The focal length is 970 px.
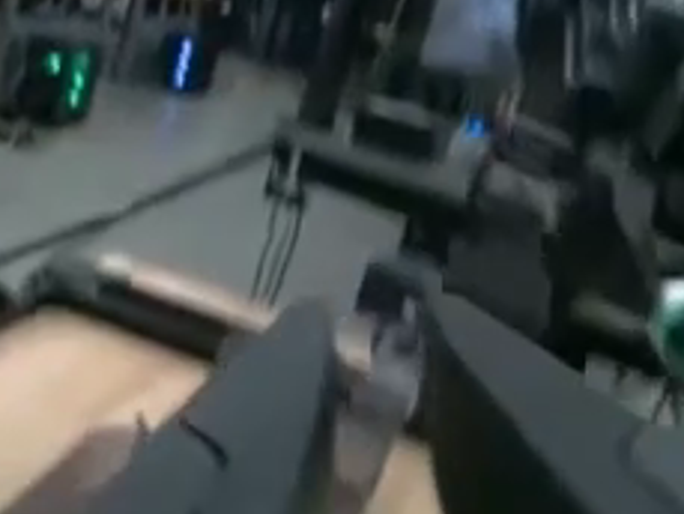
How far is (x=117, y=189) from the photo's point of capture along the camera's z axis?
398.9cm

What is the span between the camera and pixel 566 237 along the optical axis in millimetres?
459

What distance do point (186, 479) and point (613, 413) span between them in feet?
0.111

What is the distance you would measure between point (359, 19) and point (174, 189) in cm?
309.8

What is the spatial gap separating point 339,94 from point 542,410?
1.230 m

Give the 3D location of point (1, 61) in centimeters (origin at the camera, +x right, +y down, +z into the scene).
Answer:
(-162.0, -92.7, 443.2)

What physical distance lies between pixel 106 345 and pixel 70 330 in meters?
0.034

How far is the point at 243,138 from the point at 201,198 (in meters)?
0.819

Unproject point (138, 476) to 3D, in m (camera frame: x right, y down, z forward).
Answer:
(-0.014, 0.015, 0.067)

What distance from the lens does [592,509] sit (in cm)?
6.5

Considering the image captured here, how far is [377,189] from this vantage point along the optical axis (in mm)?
1216

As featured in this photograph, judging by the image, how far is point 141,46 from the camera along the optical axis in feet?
17.322

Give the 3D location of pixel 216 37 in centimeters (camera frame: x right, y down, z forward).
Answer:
(-71.1, -123.6, 532.2)

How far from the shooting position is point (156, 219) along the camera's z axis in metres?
3.732

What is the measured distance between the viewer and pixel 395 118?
1252mm

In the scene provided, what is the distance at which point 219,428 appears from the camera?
7.4 cm

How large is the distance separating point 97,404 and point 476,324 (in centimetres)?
65.2

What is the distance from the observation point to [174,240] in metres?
3.552
